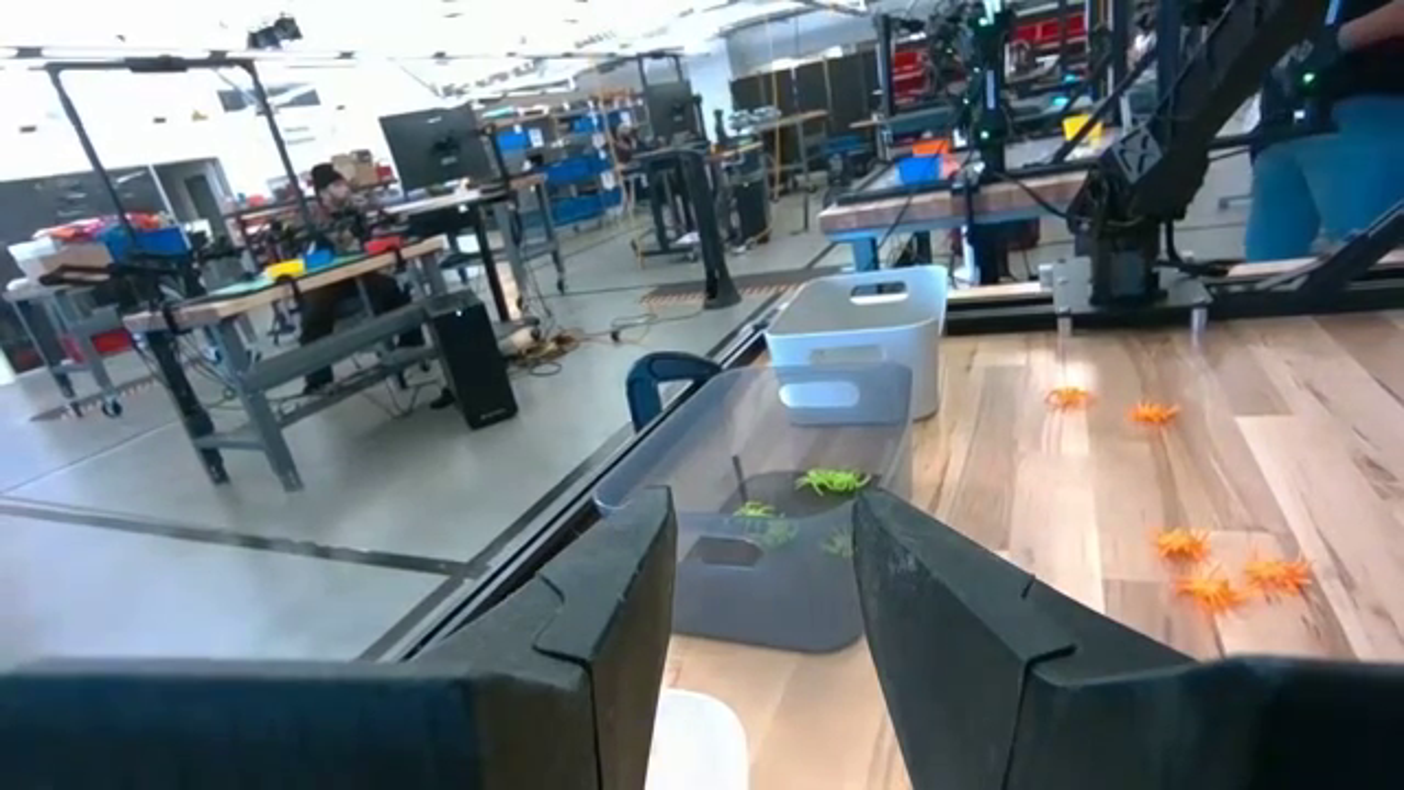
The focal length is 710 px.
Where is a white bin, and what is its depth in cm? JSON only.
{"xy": [856, 336], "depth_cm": 54.0}
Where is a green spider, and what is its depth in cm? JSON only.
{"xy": [825, 479], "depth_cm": 48.8}
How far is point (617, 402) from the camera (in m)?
3.380
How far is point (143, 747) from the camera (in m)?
0.035
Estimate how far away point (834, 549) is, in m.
0.318
